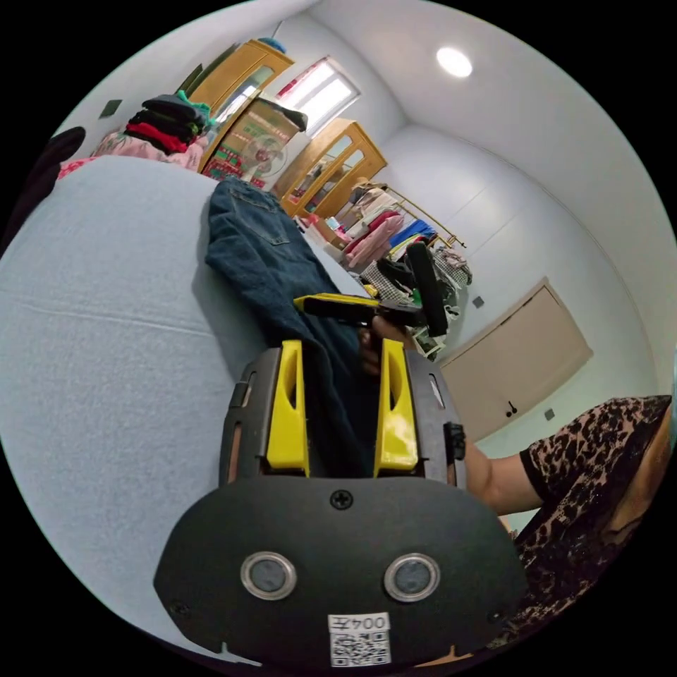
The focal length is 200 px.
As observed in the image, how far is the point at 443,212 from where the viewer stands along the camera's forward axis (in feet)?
8.516

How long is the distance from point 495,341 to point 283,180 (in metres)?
4.538

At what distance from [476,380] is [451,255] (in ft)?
5.659

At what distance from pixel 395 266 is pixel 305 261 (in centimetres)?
158.7

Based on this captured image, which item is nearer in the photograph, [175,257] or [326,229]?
[175,257]

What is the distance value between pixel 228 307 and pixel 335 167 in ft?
13.531

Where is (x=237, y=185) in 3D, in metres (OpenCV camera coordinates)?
(-0.316, -0.487, 0.438)

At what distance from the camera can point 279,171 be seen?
276.2cm

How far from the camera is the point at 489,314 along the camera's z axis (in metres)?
2.350

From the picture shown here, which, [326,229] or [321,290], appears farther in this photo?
[326,229]

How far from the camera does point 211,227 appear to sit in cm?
30.4

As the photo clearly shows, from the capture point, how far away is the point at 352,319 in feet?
1.102

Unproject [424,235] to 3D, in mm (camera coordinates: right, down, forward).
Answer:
(1096, -1437, 2225)

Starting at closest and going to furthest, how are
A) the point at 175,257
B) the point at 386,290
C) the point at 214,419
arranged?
the point at 214,419 < the point at 175,257 < the point at 386,290

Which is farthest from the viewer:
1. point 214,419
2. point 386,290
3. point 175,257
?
point 386,290

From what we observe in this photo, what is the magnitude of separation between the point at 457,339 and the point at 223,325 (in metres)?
3.035

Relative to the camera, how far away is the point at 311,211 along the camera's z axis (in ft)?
11.419

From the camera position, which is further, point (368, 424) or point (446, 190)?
point (446, 190)

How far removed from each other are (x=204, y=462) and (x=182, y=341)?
0.131 meters

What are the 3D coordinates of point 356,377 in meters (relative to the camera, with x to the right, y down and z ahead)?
(0.028, 0.058, 0.355)

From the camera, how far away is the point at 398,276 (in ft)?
6.178

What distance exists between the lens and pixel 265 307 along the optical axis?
23.5cm

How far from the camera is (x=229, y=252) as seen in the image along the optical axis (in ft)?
0.867
